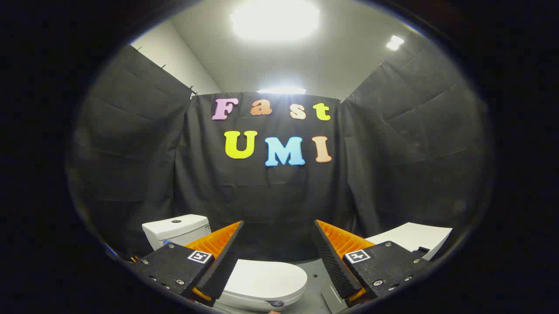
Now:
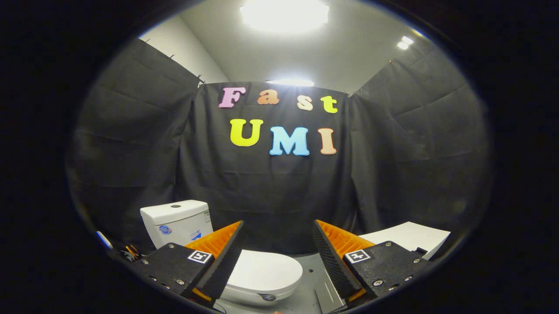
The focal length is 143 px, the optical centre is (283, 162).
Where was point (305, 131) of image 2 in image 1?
[299, 141]
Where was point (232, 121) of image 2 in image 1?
[226, 133]
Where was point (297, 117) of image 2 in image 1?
[291, 126]
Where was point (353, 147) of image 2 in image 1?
[347, 153]
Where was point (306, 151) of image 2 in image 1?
[302, 161]
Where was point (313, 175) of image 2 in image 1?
[310, 184]
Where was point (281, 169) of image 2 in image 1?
[278, 180]
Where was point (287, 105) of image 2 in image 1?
[280, 115]
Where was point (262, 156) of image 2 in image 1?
[258, 167]
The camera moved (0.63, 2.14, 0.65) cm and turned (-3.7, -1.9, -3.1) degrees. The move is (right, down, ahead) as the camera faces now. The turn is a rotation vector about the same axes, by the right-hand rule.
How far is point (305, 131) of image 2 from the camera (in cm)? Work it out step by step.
Match in image 1: (299, 141)
Lens distortion: too large to triangulate
Depth ≈ 130.0 cm
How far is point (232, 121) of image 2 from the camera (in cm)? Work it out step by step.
Match in image 1: (226, 133)
Lens distortion: too large to triangulate
Depth ≈ 131.6 cm
